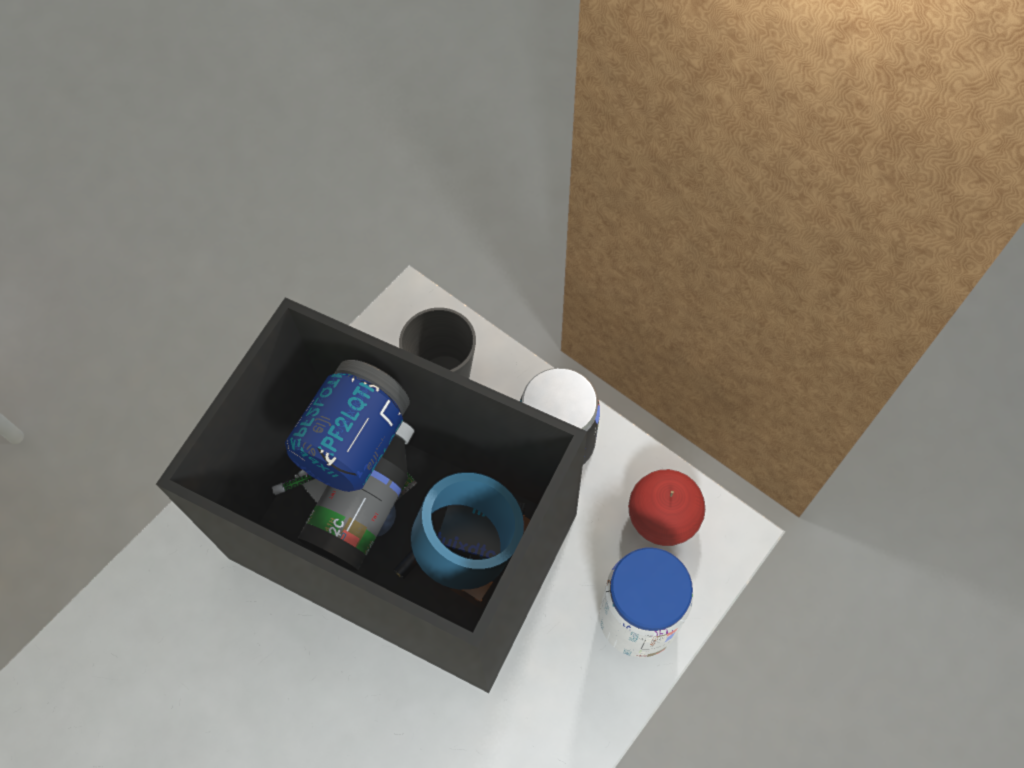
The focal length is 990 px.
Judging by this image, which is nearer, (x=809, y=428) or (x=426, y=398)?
(x=426, y=398)

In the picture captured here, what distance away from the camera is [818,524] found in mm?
1764

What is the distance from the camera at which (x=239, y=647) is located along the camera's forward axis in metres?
0.975

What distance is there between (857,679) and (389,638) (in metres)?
1.011

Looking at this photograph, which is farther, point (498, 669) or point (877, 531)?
point (877, 531)

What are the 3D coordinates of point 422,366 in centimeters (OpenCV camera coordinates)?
(-7.8, -1.5, 86.1)

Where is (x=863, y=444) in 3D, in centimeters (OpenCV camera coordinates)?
(65.0, 11.2, 183.0)

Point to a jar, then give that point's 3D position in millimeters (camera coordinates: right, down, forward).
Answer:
(645,602), at (117, 191, 864)

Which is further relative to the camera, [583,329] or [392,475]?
[583,329]

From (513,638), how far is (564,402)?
23.4cm

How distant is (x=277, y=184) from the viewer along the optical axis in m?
2.117

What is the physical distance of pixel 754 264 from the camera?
1301 mm

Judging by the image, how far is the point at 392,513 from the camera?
99.6cm

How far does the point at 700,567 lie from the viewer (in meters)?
1.002

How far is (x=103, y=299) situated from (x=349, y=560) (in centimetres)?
134.9

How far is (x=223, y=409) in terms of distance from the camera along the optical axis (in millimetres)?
856

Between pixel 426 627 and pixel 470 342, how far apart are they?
353 mm

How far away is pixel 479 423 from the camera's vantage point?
0.911 m
